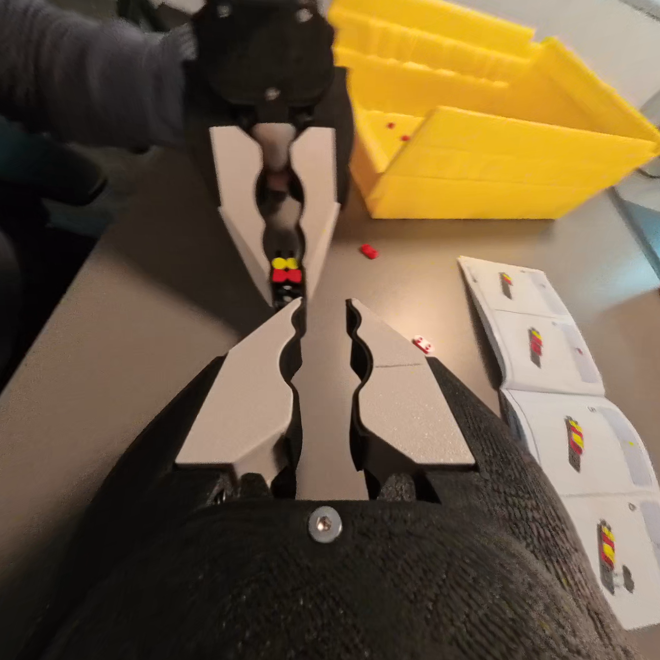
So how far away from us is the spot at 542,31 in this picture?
About 199.9 cm.
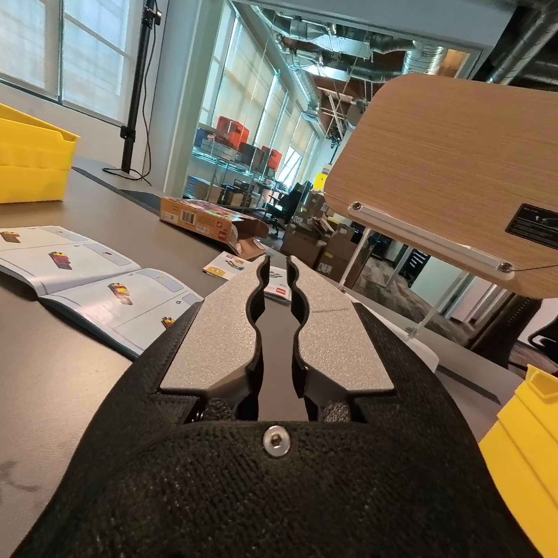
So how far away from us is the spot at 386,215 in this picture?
About 32.3 cm.
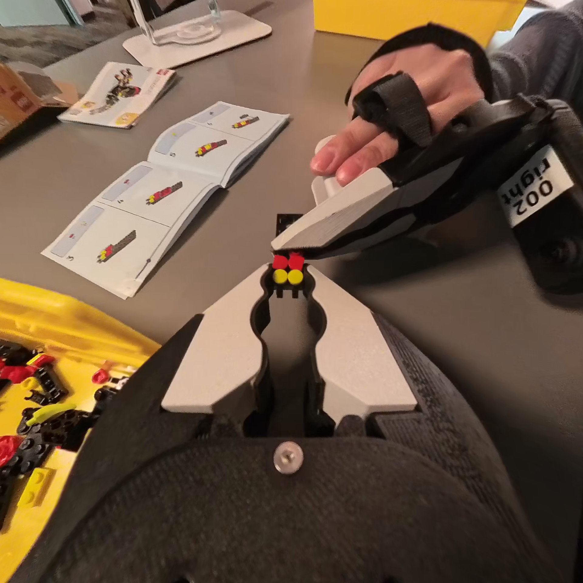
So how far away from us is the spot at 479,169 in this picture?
About 13.2 cm.
